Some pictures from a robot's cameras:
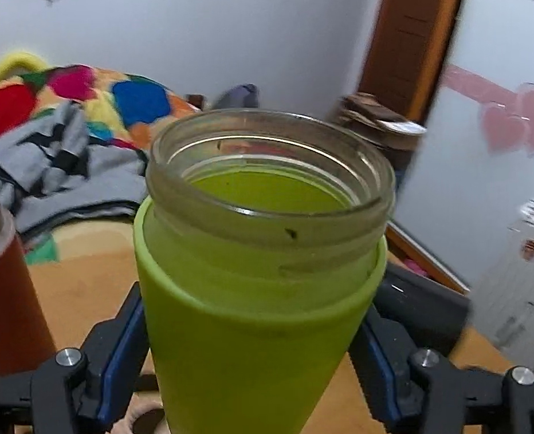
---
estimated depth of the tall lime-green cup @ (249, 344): 6.4 cm
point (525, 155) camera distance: 103.5 cm
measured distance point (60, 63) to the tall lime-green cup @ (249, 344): 180.8 cm
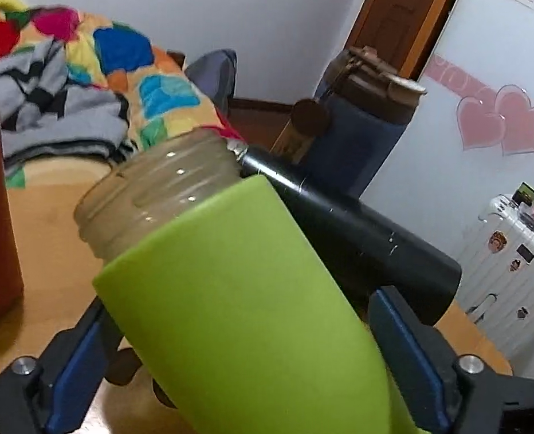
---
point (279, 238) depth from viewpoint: 9.2 cm
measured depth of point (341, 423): 8.3 cm
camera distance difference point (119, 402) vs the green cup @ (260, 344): 6.2 cm
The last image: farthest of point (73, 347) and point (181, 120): point (181, 120)
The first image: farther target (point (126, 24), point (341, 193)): point (126, 24)
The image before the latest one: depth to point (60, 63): 137.2 cm
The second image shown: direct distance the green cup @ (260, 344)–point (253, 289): 1.4 cm
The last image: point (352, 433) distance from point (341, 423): 0.5 cm
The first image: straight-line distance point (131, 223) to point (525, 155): 130.3 cm
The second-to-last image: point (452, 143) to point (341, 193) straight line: 146.5 cm
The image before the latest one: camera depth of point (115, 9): 136.8 cm
